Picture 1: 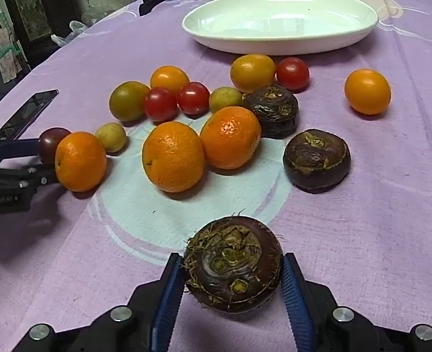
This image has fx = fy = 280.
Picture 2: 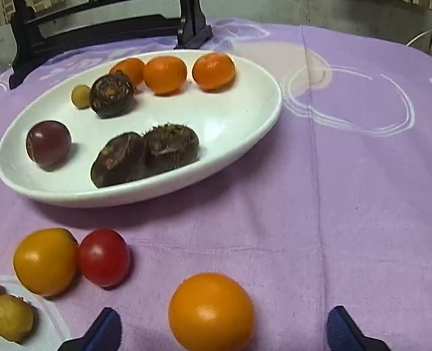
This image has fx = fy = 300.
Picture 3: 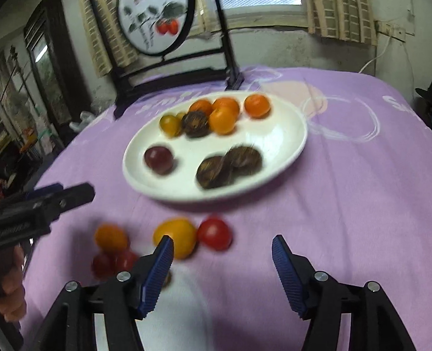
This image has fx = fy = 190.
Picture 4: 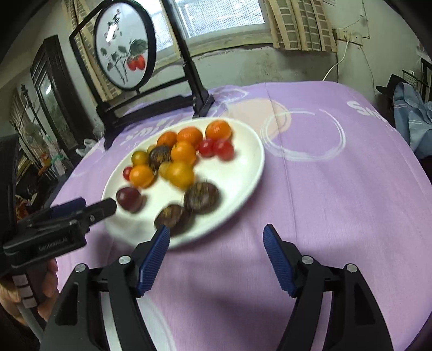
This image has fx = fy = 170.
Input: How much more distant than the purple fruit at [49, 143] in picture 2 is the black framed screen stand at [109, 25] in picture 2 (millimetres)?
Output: about 231 mm
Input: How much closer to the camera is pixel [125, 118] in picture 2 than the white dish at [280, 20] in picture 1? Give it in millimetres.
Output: 82 mm
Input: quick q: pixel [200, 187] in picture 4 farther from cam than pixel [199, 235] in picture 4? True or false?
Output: true
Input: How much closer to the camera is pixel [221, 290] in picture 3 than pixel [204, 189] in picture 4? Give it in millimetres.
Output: 44 mm
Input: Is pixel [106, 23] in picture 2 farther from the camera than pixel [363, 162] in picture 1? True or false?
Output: true
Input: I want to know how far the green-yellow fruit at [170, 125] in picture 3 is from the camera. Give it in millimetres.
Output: about 293 mm
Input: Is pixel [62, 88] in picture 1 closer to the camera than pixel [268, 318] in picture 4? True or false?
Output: false
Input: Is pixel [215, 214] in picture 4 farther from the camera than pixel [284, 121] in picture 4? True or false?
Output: false
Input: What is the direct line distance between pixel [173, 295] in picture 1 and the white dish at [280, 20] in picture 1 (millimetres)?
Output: about 387 mm
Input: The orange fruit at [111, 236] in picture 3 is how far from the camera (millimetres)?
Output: about 170 mm
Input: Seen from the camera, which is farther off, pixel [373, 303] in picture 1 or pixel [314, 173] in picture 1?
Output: pixel [314, 173] in picture 1
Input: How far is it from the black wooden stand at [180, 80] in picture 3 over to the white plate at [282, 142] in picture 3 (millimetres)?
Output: about 345 mm
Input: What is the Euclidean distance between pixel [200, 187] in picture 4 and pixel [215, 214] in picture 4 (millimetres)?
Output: about 34 mm
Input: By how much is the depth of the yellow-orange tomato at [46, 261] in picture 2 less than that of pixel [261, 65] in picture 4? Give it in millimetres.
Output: 618 mm
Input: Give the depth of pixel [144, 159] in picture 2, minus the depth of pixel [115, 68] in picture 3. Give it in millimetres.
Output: -264 mm
